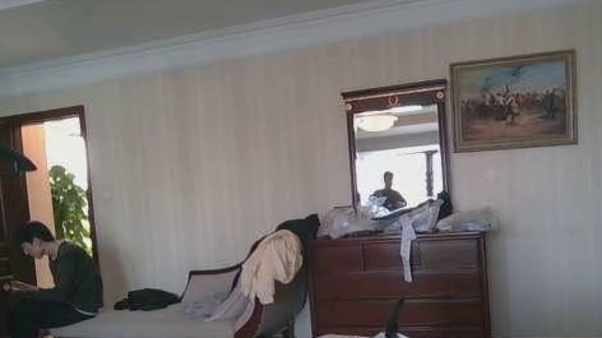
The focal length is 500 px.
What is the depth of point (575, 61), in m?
3.247
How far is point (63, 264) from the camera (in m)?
3.550
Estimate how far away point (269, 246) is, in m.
3.115
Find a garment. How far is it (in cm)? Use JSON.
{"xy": [276, 260], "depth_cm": 307.2}
